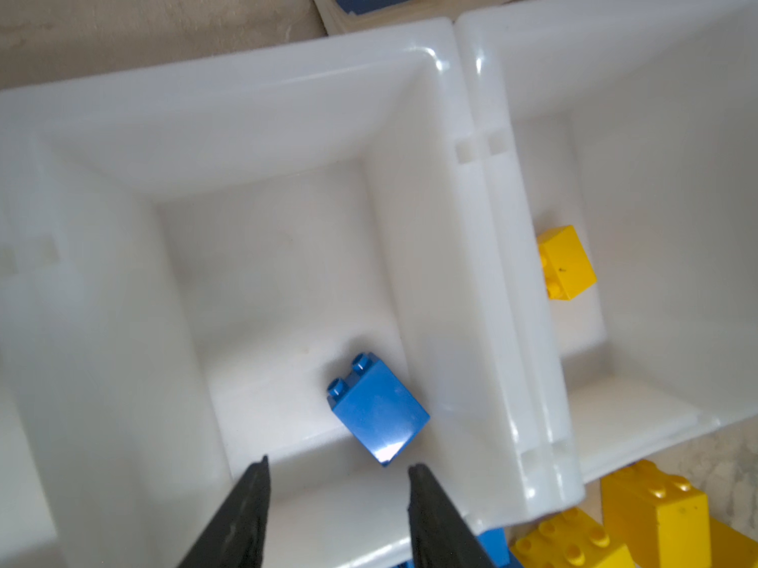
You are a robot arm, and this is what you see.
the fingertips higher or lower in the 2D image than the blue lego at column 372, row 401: lower
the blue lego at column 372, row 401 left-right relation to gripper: right
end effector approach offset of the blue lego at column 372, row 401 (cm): 5.8
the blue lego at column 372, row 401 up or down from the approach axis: down
